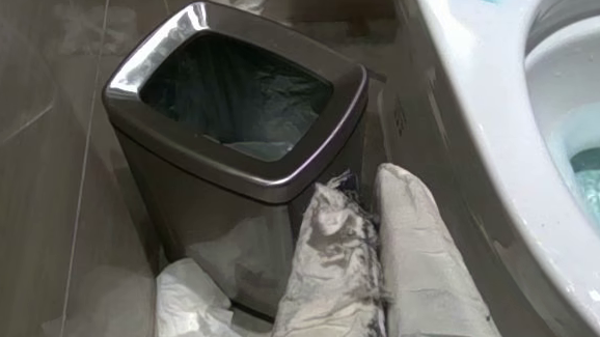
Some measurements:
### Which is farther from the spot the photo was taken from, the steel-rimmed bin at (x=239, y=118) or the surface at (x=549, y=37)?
The steel-rimmed bin at (x=239, y=118).

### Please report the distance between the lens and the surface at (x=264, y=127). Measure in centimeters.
Approx. 78.1 centimeters.

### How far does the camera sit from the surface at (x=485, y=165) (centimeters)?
Approx. 44.1 centimeters.

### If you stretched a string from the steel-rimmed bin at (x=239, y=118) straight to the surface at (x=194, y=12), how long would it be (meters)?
Approx. 0.130 meters.

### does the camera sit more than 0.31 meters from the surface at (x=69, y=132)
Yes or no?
Yes.

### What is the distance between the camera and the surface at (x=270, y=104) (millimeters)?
Approx. 752 millimeters.

